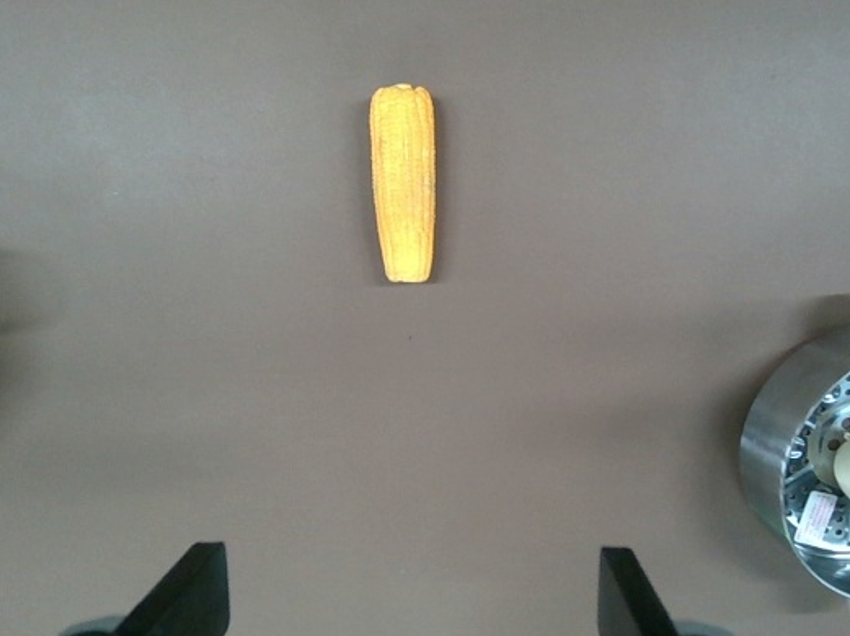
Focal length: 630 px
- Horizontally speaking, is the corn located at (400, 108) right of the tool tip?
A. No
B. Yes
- A
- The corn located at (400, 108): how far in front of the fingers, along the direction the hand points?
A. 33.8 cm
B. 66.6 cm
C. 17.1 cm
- A
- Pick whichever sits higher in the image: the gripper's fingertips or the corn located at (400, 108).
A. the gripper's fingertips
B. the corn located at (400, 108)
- B
